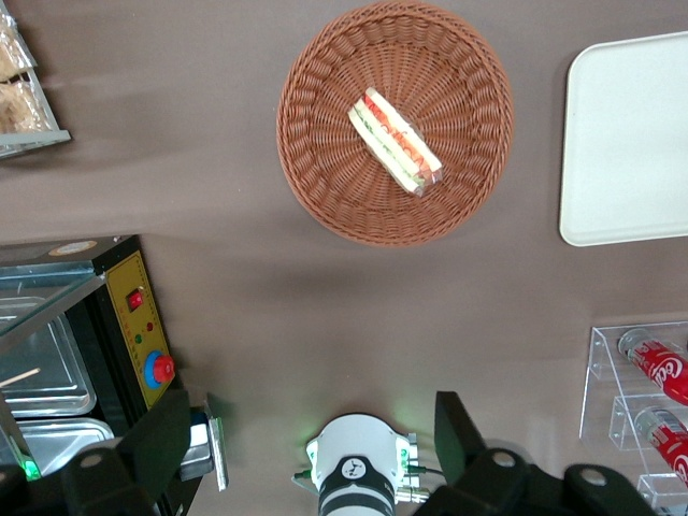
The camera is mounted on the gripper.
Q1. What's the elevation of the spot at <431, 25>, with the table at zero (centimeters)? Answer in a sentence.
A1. Relative to the table, the height of the spot at <431, 25> is 4.9 centimeters.

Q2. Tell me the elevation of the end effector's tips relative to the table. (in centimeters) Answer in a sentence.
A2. The fingertips are 46.7 centimeters off the table.

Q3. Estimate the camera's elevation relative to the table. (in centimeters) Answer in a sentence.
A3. The camera is 60.0 centimeters above the table.

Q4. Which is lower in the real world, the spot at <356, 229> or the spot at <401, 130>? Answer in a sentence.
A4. The one that's lower is the spot at <356, 229>.

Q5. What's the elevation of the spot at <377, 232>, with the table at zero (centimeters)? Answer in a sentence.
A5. Measured up from the table, the spot at <377, 232> is at 4.4 centimeters.

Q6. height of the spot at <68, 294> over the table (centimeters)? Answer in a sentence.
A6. The spot at <68, 294> is 18.5 centimeters above the table.

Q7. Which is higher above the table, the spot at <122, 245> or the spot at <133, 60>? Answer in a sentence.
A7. Of the spot at <122, 245> and the spot at <133, 60>, the spot at <122, 245> is higher.

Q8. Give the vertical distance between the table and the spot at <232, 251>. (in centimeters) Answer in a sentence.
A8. The spot at <232, 251> is 0.0 centimeters above the table.

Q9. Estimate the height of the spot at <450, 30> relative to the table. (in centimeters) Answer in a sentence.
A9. The spot at <450, 30> is 5.8 centimeters above the table.

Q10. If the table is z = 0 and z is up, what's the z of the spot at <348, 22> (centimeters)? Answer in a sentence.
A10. Relative to the table, the height of the spot at <348, 22> is 5.6 centimeters.

